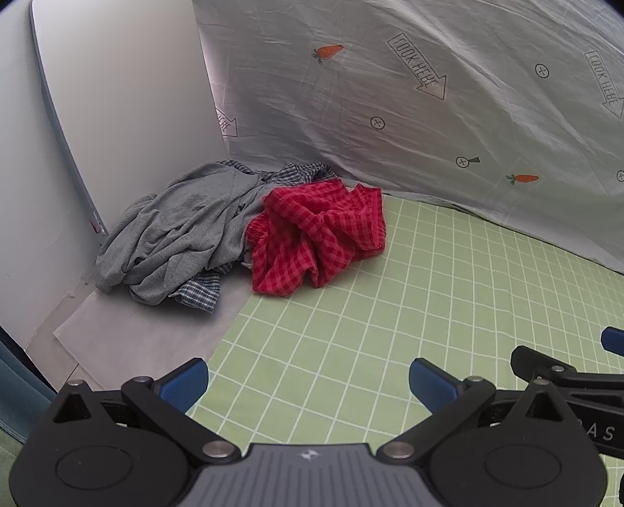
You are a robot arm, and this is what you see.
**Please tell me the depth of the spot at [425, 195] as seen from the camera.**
approx. 64.1 cm

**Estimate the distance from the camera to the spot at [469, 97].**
approx. 46.4 cm

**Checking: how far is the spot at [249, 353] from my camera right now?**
approx. 37.3 cm

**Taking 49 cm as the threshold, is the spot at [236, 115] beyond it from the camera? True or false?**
true

